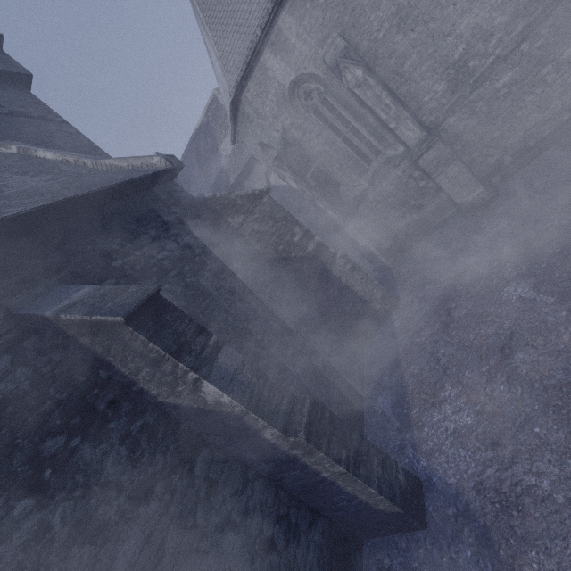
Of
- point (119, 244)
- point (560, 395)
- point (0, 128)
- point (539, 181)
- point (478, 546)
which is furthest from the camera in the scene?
point (0, 128)

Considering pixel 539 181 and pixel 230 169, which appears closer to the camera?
pixel 539 181

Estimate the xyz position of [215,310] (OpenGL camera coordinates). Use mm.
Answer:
(-1368, -497, -5578)

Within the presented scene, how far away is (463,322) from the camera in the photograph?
226 inches

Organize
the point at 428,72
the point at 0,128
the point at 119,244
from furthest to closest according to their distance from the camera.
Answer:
the point at 0,128
the point at 428,72
the point at 119,244

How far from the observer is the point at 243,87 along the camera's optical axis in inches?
358

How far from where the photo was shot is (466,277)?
6.54 m

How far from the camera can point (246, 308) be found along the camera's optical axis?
20.2ft

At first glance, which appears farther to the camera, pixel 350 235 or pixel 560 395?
pixel 350 235

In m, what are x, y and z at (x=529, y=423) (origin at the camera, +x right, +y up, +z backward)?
(3.17, -1.79, -3.70)

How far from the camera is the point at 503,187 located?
25.1 ft

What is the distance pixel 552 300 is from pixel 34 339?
739 cm

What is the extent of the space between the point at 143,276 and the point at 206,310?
1.27 m

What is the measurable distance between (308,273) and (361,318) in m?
2.00

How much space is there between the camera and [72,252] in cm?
452

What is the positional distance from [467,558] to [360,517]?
1320 millimetres

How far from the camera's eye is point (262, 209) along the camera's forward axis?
734cm

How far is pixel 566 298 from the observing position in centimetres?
437

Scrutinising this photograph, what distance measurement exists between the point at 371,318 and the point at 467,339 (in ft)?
9.45

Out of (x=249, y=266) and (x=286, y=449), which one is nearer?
(x=286, y=449)

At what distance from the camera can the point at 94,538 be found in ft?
9.17

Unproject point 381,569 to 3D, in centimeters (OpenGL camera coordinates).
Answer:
(135, -399, -401)

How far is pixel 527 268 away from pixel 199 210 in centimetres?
707
